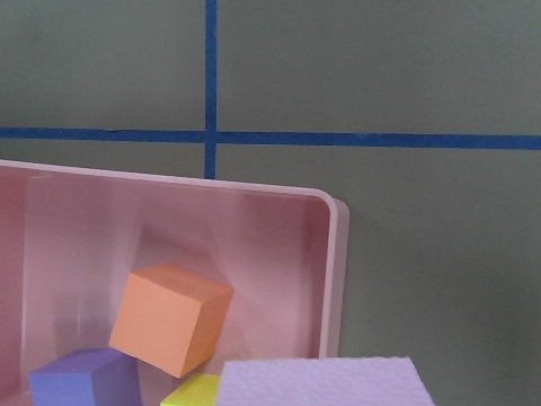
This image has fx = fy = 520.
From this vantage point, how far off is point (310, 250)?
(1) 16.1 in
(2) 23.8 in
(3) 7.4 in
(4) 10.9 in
(1)

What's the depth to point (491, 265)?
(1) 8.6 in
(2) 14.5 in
(2)

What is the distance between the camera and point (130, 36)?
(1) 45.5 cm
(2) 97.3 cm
(1)

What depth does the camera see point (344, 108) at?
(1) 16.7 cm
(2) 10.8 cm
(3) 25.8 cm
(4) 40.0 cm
(4)

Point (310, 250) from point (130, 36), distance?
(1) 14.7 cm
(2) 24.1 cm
(2)

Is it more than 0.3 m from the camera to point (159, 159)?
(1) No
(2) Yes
(2)

